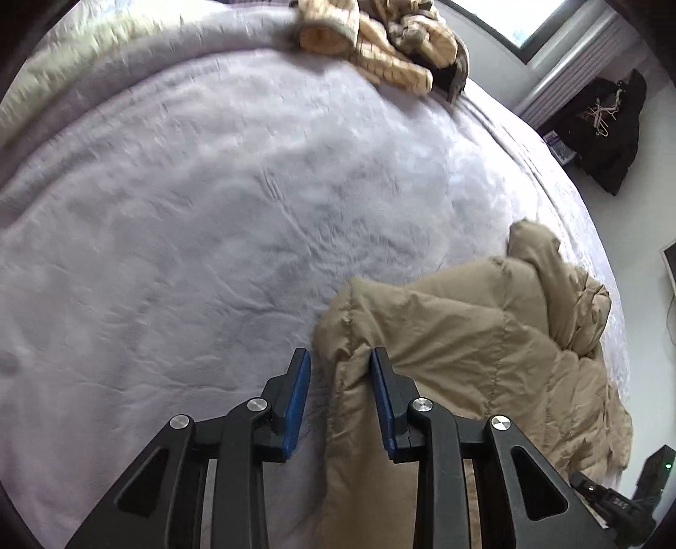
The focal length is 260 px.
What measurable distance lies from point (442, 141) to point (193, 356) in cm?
39.5

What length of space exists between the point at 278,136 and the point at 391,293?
0.185 metres

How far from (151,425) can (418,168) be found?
32.2 centimetres

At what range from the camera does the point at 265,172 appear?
0.187 meters

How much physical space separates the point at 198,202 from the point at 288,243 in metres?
0.074

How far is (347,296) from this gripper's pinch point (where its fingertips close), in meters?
0.032

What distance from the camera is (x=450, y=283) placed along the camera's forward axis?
159 millimetres

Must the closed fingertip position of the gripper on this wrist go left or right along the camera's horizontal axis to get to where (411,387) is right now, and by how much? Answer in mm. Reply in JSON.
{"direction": "right", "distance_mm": 27}

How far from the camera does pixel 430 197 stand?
0.795 feet

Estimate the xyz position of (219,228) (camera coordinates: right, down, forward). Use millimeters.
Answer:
(-79, -40, 157)

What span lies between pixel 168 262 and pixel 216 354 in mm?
65

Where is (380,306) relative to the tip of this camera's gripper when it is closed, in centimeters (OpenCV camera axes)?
(2.1, -2.6, 0.1)

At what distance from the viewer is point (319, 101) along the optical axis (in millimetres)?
266

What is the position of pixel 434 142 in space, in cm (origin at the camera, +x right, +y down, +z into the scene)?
(13.2, -20.6, 30.9)

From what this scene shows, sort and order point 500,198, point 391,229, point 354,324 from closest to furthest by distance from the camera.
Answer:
point 354,324
point 391,229
point 500,198

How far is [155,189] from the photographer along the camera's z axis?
0.497 feet

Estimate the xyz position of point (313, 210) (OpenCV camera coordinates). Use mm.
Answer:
(-20, -58, 187)

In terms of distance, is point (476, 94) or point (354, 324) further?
point (476, 94)

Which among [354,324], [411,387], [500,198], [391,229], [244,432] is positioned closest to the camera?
[244,432]

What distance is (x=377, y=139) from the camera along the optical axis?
260 millimetres

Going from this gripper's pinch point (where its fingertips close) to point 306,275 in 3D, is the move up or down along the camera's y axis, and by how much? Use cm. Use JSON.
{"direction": "up", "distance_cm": 4.4}

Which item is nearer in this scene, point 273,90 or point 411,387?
point 411,387

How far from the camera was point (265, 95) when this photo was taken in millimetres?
242

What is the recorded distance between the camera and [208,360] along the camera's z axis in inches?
4.93

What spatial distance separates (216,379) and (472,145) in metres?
0.484

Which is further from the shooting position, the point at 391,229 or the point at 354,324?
the point at 391,229

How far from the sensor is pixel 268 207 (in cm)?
17.4
